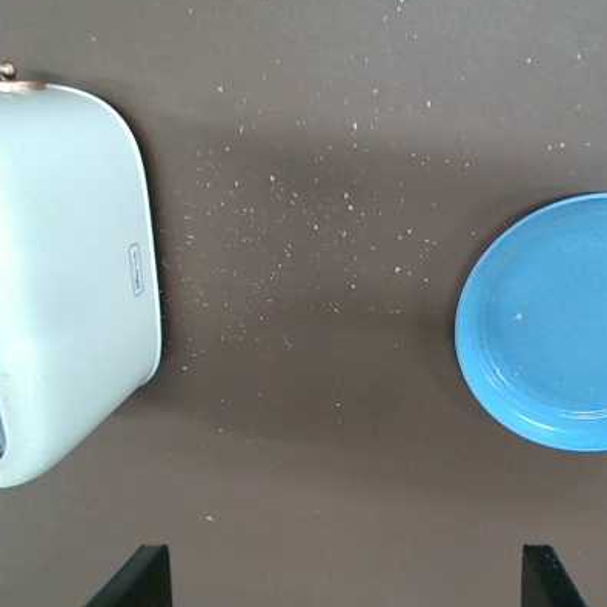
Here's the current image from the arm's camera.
quick one: wrist camera frame, up or down for the fingers to point at the toaster at [23, 288]
(a) down
(b) up
Answer: b
Needed: the hand-frame displacement taking the fingertips to the blue plate at [601, 314].
(a) 166 mm to the left; 52 mm down; 274 mm forward
(b) 166 mm to the left; 52 mm up; 274 mm forward
(c) 166 mm to the right; 52 mm down; 274 mm forward
(d) 166 mm to the right; 52 mm up; 274 mm forward
Answer: d
how much further does the gripper need to advance to be level with the toaster at [23, 288]
(a) 150 mm
(b) 90 mm
Answer: a
Should the hand be moved left or right to match up with the toaster at [23, 288]?
(a) right
(b) left
Answer: b
